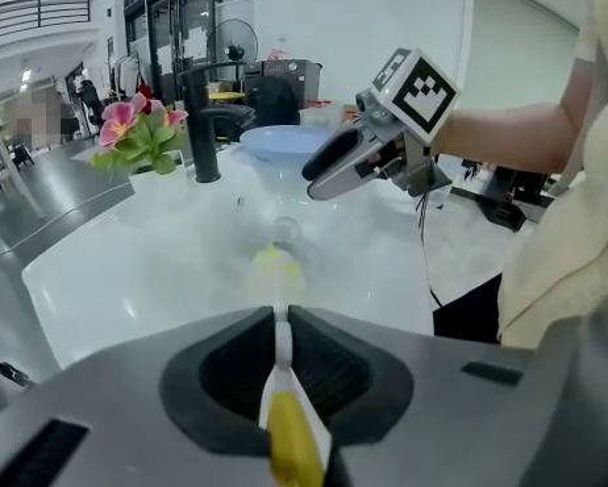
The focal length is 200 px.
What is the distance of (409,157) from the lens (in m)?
0.178

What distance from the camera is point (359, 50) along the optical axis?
1.460 metres

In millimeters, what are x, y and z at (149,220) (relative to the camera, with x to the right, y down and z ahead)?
(-201, -24, 211)

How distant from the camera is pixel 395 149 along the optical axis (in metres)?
0.182

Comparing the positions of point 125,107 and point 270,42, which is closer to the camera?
point 125,107

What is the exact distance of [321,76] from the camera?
5.663ft

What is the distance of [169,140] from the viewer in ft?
0.524

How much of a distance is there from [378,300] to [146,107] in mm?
321

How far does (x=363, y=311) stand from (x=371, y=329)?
0.323 ft

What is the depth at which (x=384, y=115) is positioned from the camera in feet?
0.550

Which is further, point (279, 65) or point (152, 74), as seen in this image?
point (152, 74)

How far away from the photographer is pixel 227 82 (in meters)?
2.103

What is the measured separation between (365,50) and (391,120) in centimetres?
230.9

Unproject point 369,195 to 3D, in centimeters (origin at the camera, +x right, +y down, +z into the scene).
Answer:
(11.1, -7.8, 32.3)

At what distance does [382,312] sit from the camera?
174mm

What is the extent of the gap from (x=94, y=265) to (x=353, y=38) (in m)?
2.564

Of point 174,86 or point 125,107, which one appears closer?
point 125,107

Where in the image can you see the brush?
[298,463]
